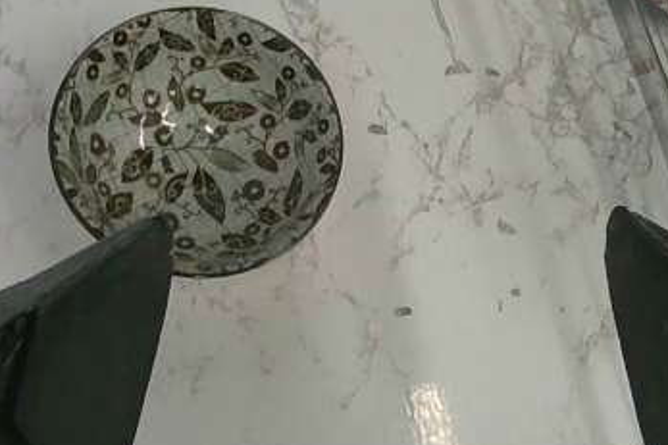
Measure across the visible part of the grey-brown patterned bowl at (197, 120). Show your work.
Physical size ~ 11.7 cm
Edge pixels: (65, 76), (328, 201)
Size in the image = sqrt((328 - 65)**2 + (201 - 76)**2) = 291 px
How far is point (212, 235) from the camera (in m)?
0.336
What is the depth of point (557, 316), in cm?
39.3
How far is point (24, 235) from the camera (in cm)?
32.8
